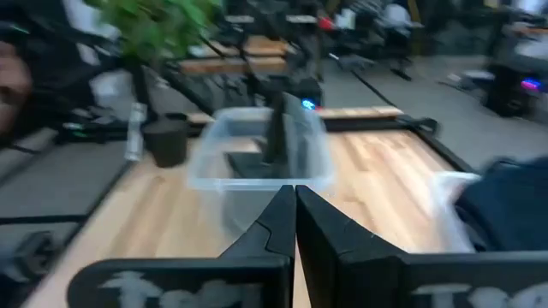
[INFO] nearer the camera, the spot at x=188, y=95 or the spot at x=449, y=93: The spot at x=188, y=95.
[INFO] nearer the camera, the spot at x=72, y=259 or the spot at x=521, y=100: The spot at x=72, y=259.
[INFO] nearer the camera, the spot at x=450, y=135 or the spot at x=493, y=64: The spot at x=450, y=135.
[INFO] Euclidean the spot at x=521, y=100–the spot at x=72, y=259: 14 feet.
